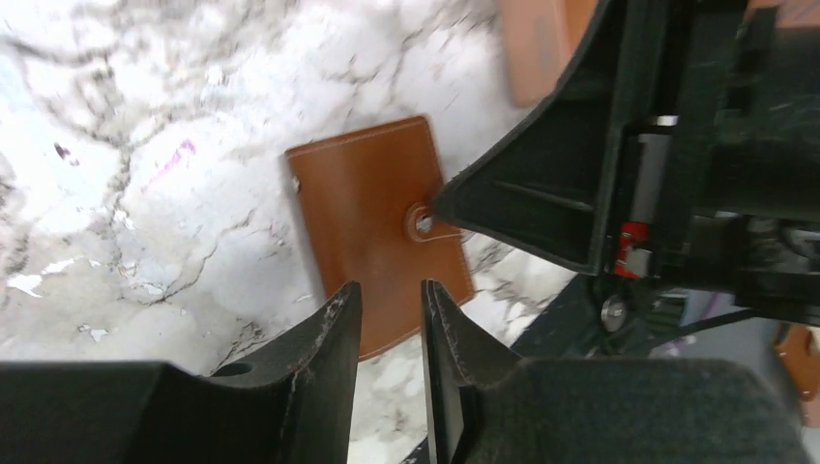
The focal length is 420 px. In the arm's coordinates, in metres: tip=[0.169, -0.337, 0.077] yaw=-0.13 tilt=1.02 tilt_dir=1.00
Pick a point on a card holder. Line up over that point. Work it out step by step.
Card holder: pixel (368, 181)
Spot straight below the gripper: (323, 277)
Error right in the picture ≈ 0.016 m
Error up in the picture ≈ 0.045 m
Picture right, in the arm's axes = (cos(yaw), sin(yaw)) = (cos(-0.13), sin(-0.13)) = (0.992, -0.130)
Picture up, in the arm's axes = (-sin(yaw), cos(yaw)) = (0.130, 0.992)
Move = error right · picture right + error up · picture up = 0.016 · (0.992, -0.130) + 0.045 · (0.130, 0.992) = (0.022, 0.043) m
Goal = tip + move = (0.169, -0.337) + (0.022, 0.043) = (0.191, -0.294) m
Distance to move = √(0.022² + 0.043²) = 0.048 m
Lined up before the move (within 0.02 m)? 0.048 ≥ 0.02, so no
